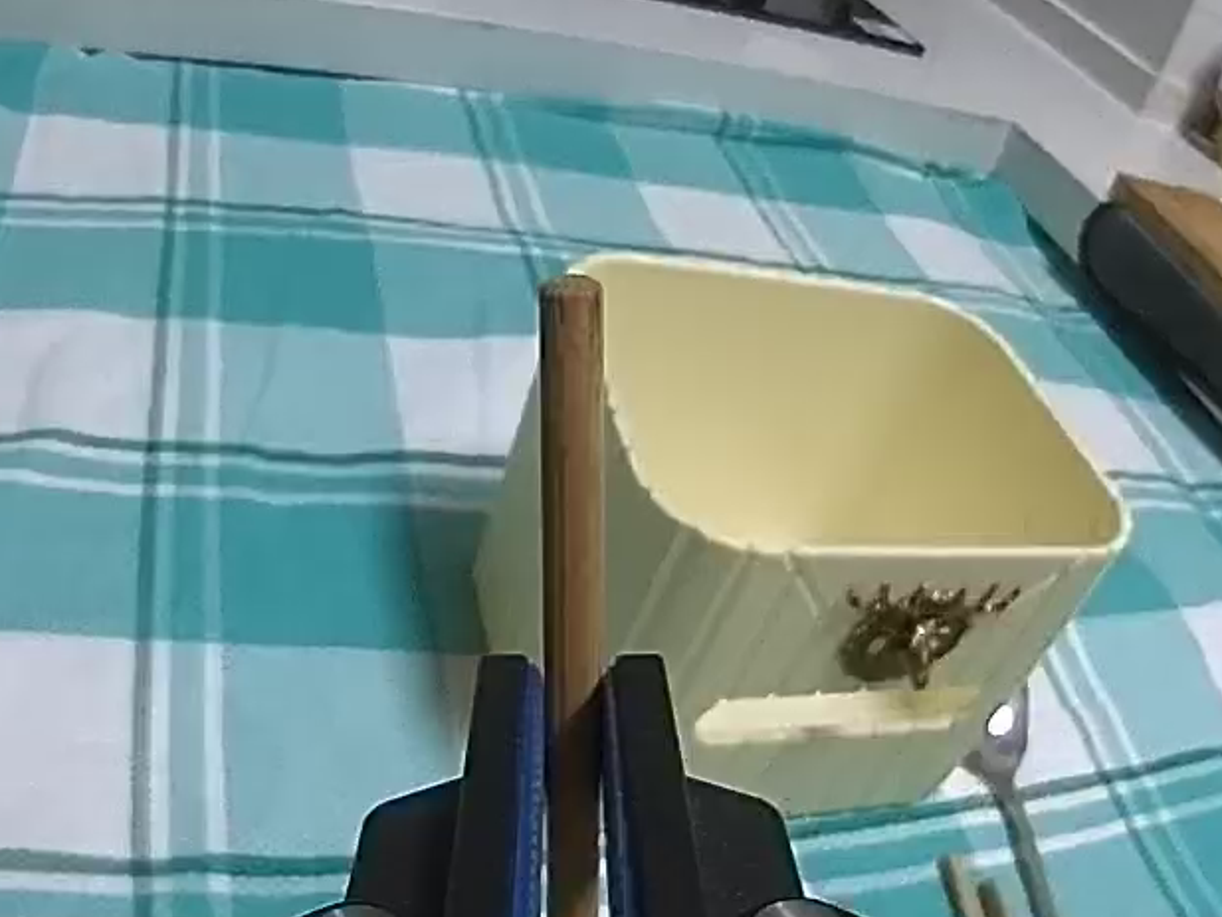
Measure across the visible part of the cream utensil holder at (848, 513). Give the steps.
True span ≈ 17.3 cm
Opposite edges: (845, 284), (883, 802)
Span in the image = √((883 - 845)² + (802 - 284)²) = 519 px
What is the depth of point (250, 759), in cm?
33.9
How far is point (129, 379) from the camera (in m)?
0.46
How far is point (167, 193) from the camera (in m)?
0.57
